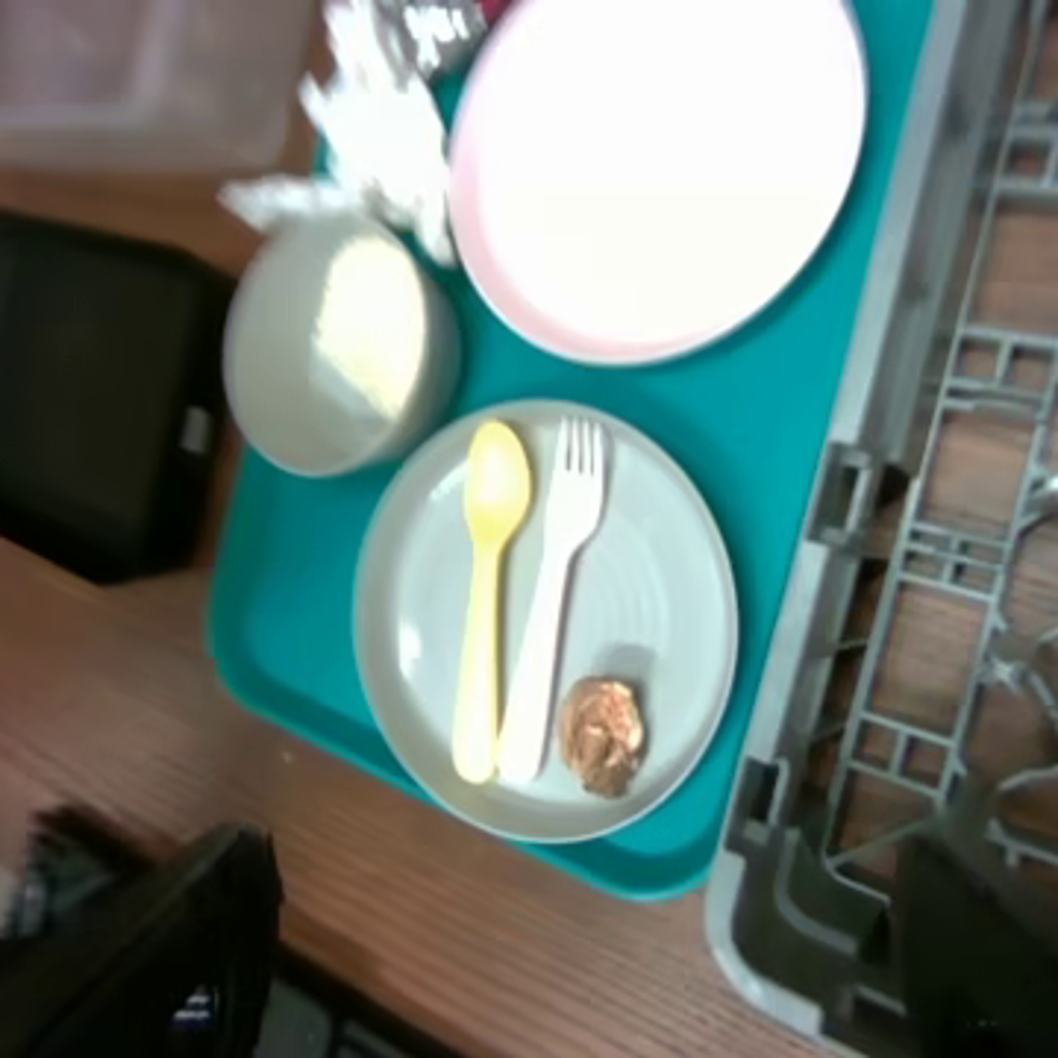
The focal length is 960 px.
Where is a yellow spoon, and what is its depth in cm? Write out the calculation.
Location: (495, 456)
Edges: (483, 783), (501, 425)
Size in the image = √((501 - 483)² + (783 - 425)²) = 358 px
Actual size ≈ 16.1 cm
Distance = focal length · actual size / size in the image = 960 · 16.1 / 358 = 43.2 cm
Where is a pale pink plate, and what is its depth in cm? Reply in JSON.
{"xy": [659, 130], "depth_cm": 40.6}
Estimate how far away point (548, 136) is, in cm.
43.0
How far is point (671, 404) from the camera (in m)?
0.402
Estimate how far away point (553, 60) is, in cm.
42.4
